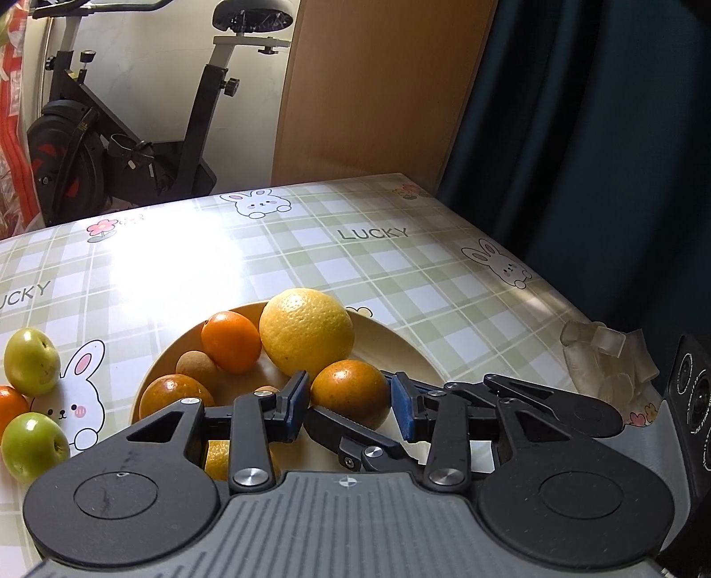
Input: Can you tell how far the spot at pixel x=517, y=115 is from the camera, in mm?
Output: 429
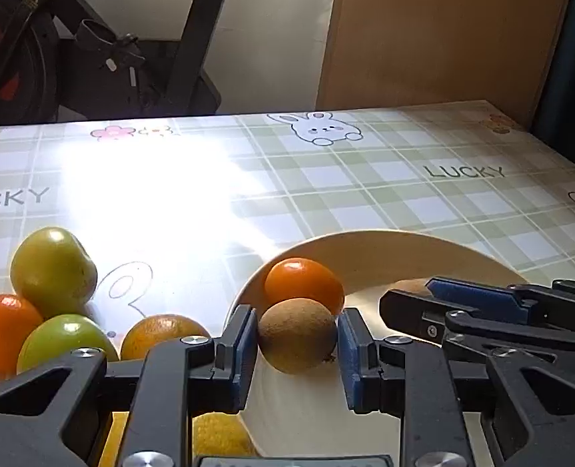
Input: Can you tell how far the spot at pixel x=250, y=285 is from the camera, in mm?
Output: 250
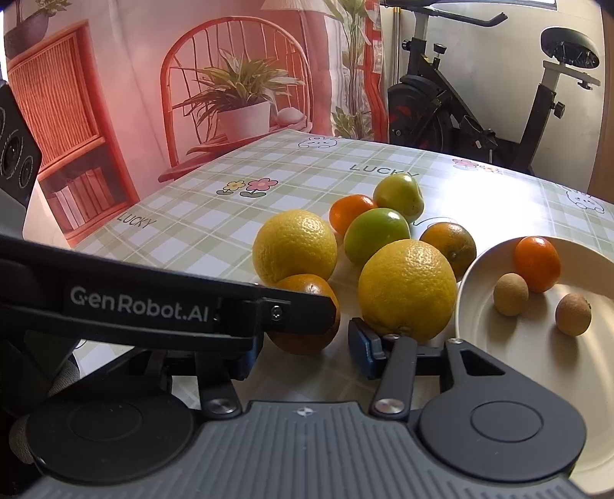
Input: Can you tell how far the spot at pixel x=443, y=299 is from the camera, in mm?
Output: 125
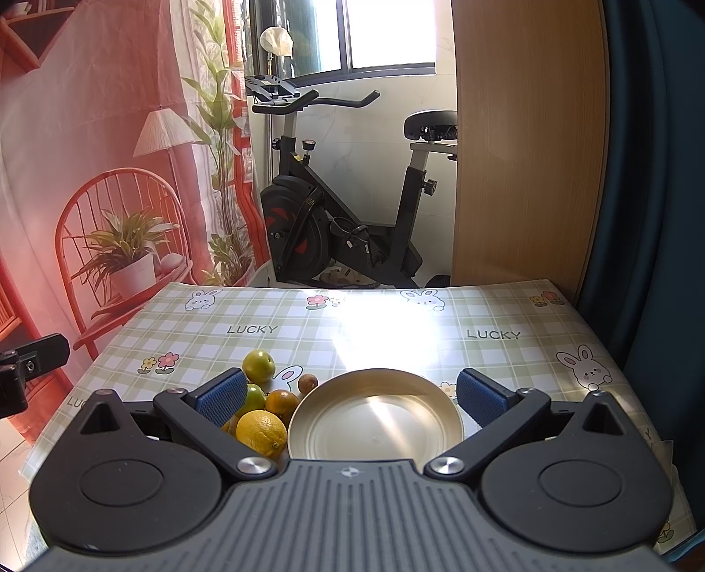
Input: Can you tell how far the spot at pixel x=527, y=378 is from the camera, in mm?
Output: 400
